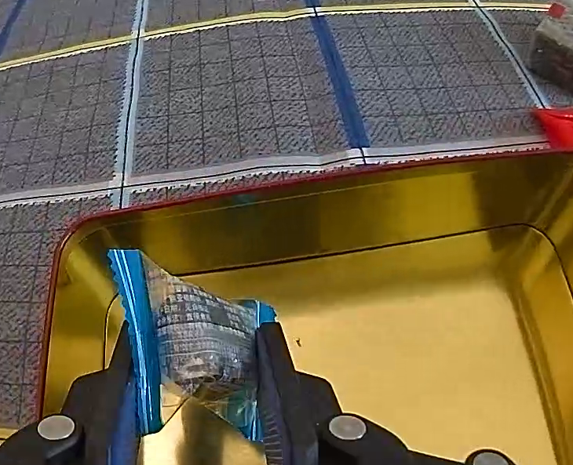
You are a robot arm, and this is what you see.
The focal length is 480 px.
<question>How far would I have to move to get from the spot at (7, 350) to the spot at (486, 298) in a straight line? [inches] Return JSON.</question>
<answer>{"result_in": 7.2}</answer>
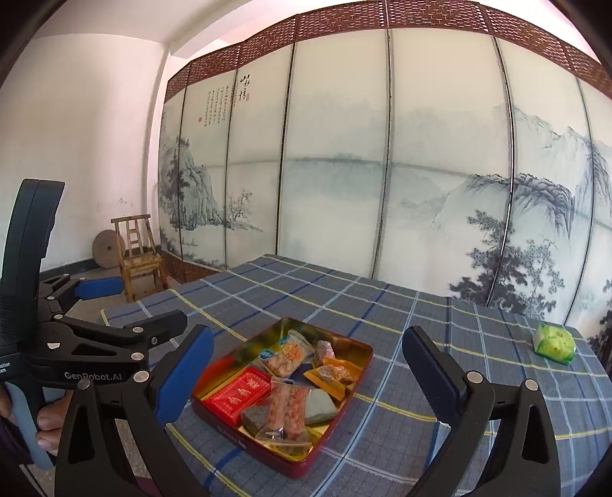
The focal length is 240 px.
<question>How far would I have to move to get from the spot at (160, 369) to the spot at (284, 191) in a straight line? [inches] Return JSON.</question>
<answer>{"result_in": 42.3}</answer>
